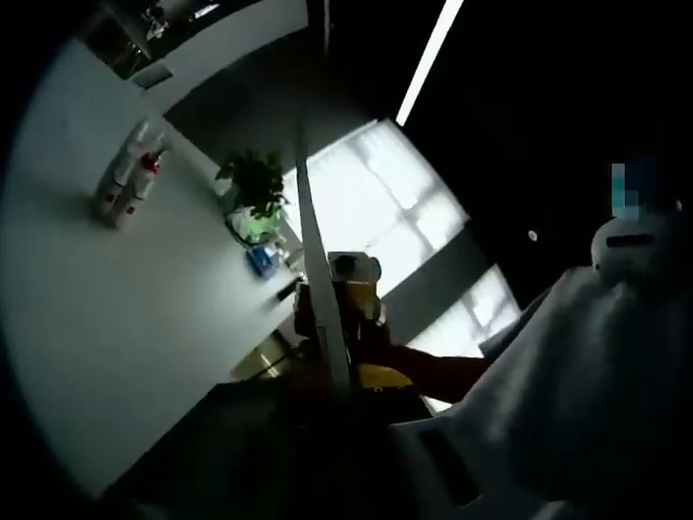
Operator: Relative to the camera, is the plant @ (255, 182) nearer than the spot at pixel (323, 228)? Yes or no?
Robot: yes
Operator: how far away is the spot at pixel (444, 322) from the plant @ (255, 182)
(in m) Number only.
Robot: 2.56
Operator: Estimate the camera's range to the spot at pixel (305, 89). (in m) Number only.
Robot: 2.40
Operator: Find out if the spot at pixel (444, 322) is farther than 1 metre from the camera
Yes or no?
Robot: yes
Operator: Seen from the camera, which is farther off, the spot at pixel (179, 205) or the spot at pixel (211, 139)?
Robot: spot at pixel (211, 139)
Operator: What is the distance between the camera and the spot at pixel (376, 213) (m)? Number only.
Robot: 2.58
